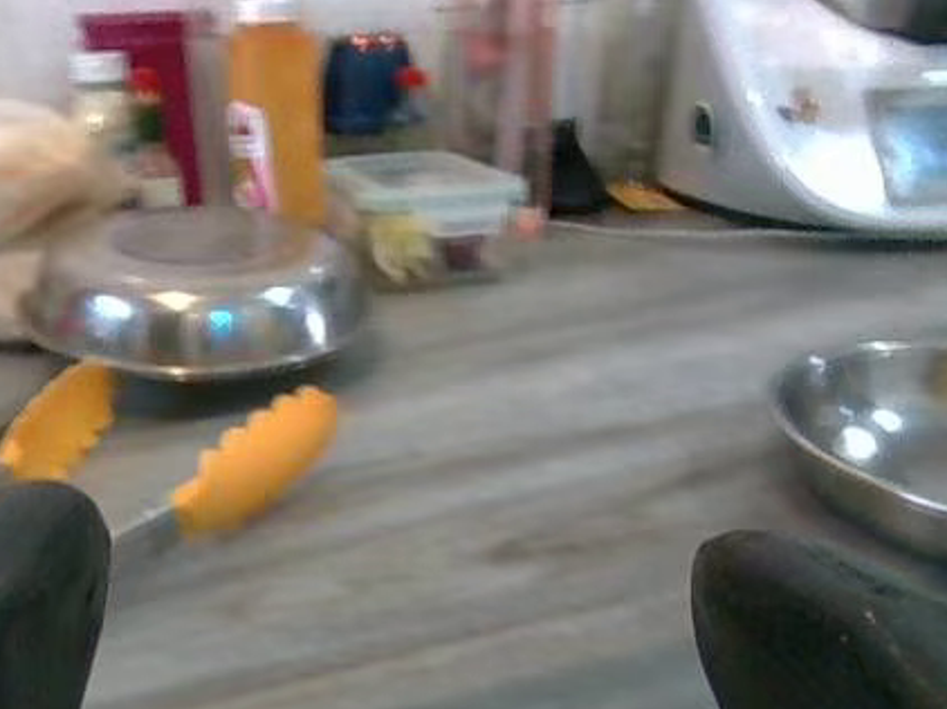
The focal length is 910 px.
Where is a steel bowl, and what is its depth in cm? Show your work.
Location: (214, 292)
Endpoints: (23, 304), (361, 285)
Size in pixels = sqrt((361 - 23)^2 + (304 - 285)^2) = 339 px
Actual size: about 16.5 cm
Depth = focal length * actual size / size in pixels = 910 * 16.5 / 339 = 44.3 cm
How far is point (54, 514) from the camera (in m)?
0.091
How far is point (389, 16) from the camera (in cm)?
73.0
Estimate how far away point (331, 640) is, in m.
0.266
